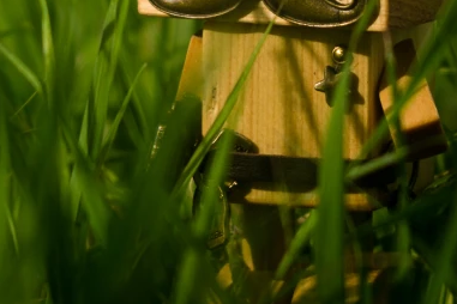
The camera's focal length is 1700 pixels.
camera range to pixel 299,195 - 40 cm.
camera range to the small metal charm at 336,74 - 40 cm.
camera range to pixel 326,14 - 39 cm.
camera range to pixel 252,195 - 40 cm.
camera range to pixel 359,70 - 40 cm.
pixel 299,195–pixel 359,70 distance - 3 cm.
